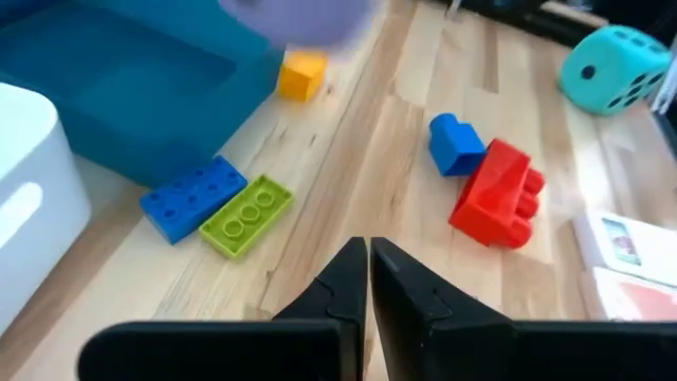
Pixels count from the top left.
Operator: Is pixel (77, 229) in excess of 9.4 centimetres from the lens? Reply YES or NO.
Robot: YES.
Operator: Which sits in front relative to the camera, pixel (174, 131) or pixel (506, 86)? Answer in a sentence.
Robot: Pixel (174, 131) is in front.
Operator: What is the direct line distance between pixel (77, 229) and pixel (89, 249), in centimetres? Tell me briefly.
Robot: Just about 1.4 centimetres.
Operator: Need to know the nearer one: pixel (89, 249) or pixel (243, 75). Answer in a sentence.
Robot: Pixel (89, 249) is in front.
Operator: Compared with pixel (113, 159), is pixel (141, 338) closer to the camera? Reply YES or NO.
Robot: YES.
